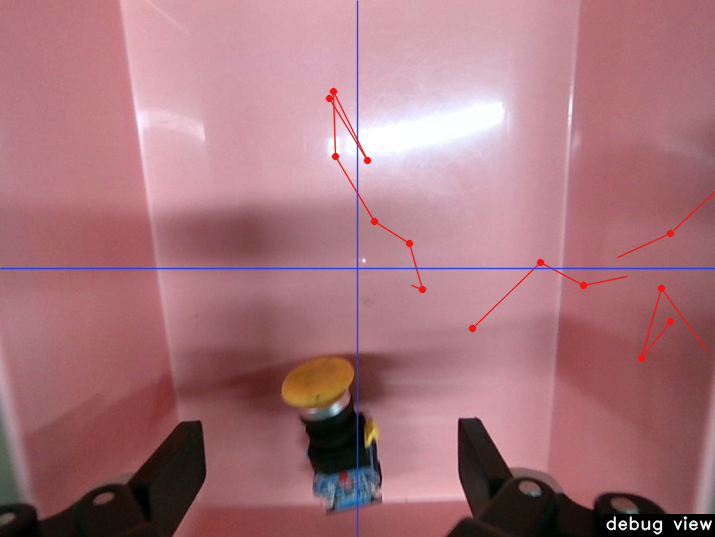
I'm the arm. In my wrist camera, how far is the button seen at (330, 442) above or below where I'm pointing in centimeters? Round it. 3 centimetres down.
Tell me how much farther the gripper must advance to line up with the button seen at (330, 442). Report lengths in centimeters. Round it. Around 5 centimetres to go.
